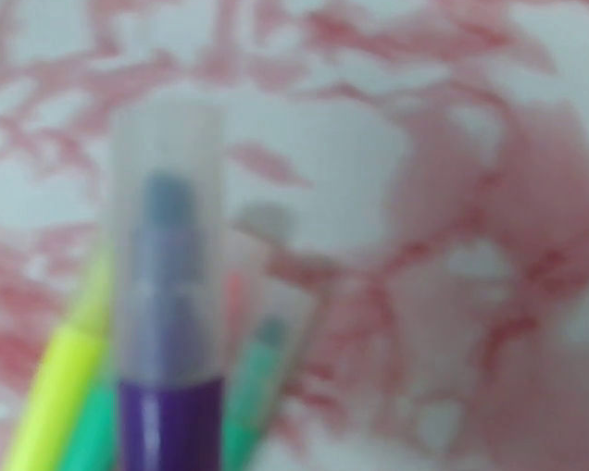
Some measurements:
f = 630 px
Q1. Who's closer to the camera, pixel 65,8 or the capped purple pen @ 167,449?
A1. Pretty sure it's the capped purple pen @ 167,449.

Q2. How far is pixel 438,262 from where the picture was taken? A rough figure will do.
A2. I'd say 15 cm.

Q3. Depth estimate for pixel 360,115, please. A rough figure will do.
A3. 16 cm.

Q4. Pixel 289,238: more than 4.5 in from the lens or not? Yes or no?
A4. yes

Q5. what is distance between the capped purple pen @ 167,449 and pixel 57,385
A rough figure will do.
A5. Around 9 cm, point to point.

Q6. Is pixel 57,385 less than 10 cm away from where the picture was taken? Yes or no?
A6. no

